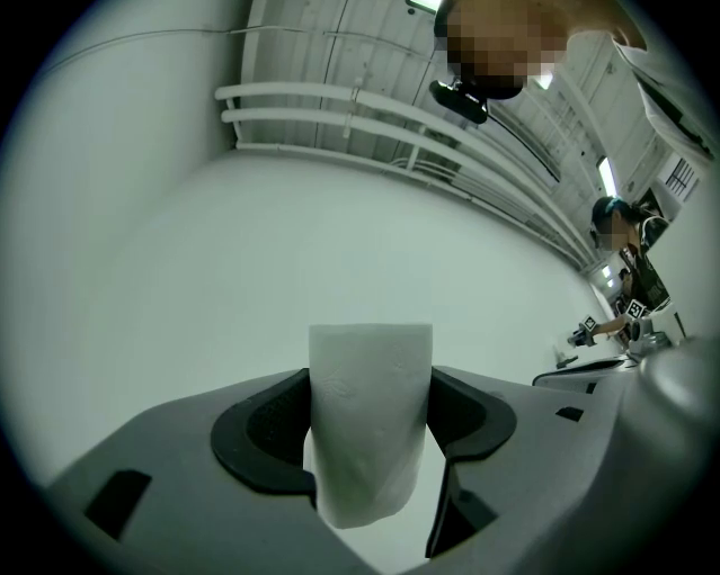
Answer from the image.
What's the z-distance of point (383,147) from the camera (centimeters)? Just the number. 115.9
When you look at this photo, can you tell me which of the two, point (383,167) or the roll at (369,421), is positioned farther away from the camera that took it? point (383,167)
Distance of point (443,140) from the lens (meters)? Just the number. 0.987
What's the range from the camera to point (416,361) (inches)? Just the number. 3.6
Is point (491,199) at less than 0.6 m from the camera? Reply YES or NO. NO
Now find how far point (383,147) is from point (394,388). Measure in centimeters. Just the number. 162.3
